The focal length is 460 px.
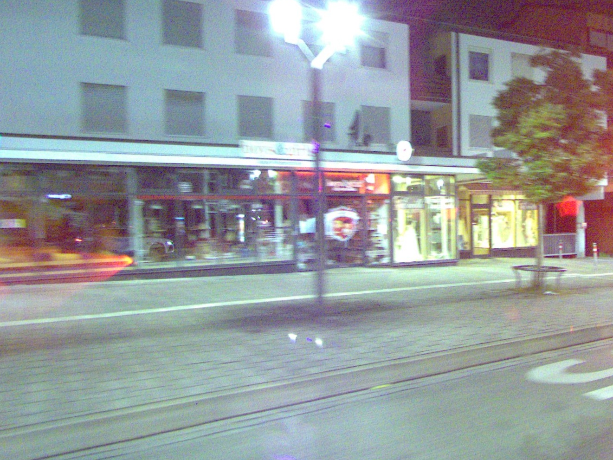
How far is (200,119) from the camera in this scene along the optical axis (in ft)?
52.4

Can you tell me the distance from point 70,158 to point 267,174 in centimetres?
652

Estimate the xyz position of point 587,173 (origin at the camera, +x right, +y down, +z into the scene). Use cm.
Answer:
(609, -117, 979)

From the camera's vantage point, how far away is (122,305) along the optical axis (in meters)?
8.11

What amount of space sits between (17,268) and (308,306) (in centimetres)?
759

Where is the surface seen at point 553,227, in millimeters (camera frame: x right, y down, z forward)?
(14333, -130, 26226)

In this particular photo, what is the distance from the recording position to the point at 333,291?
32.3ft

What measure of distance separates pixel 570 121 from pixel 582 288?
3.77 meters

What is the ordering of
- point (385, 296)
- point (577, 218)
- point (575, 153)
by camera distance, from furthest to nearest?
point (577, 218) > point (575, 153) > point (385, 296)

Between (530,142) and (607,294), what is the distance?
11.8 feet

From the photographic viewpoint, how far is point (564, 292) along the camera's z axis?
10.2 metres

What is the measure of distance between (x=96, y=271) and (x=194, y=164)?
12.0ft

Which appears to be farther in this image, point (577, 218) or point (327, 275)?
point (577, 218)

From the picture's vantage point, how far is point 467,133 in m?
20.3

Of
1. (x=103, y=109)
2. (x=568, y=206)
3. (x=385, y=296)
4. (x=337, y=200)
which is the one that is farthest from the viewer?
(x=568, y=206)

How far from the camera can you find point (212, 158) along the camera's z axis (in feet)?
39.8

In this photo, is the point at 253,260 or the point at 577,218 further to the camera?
the point at 577,218

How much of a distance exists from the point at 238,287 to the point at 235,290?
1.93ft

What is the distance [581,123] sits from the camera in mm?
9772

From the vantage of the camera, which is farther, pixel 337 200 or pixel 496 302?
pixel 337 200

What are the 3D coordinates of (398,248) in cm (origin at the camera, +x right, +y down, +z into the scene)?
(346, 65, 1706)

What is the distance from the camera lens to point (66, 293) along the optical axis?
9285mm

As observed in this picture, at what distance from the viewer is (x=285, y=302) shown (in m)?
8.59
